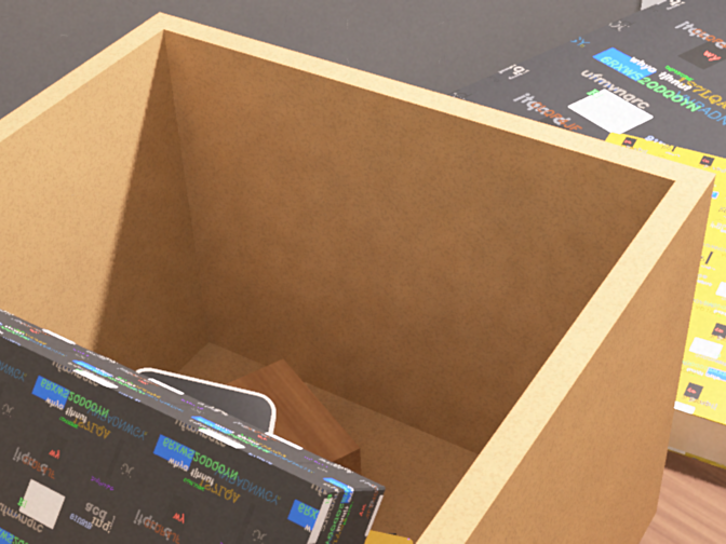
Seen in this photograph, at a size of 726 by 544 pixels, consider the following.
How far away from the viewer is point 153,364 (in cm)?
74.8

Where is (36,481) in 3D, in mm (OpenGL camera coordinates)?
(-122, -78, -479)

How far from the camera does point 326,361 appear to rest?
741mm

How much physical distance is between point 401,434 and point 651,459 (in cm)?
15.8

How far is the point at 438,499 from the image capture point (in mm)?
691

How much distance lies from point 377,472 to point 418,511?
0.116 ft

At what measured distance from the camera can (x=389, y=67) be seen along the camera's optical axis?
1.098 meters

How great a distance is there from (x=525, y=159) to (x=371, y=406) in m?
0.220

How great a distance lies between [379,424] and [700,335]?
0.192m

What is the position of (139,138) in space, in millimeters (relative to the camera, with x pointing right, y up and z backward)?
(-116, 69, -668)

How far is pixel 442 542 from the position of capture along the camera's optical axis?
397 millimetres

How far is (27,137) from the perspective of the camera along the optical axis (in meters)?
0.594

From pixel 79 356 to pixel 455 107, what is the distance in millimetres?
205

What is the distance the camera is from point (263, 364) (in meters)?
0.776

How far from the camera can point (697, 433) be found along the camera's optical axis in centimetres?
70.2

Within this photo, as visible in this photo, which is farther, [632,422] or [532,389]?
[632,422]

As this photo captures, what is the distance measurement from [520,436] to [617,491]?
0.164 m

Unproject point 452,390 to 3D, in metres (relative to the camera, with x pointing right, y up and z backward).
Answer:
(0.048, -0.064, -0.696)

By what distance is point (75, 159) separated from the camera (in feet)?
2.060
